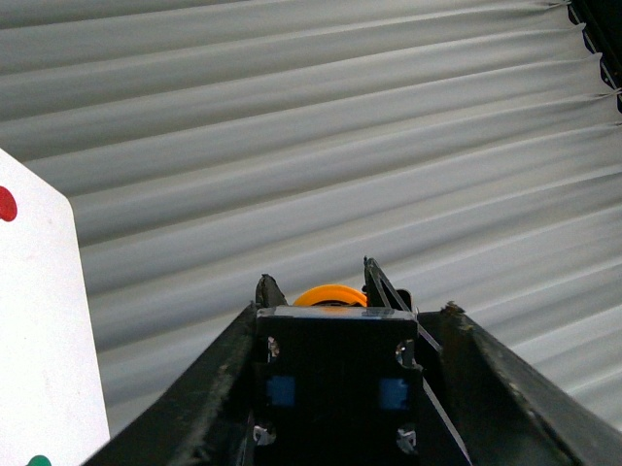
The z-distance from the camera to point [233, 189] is 39.6 inches.
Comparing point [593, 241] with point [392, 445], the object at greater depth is point [593, 241].
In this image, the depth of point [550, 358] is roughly 41.6 inches.
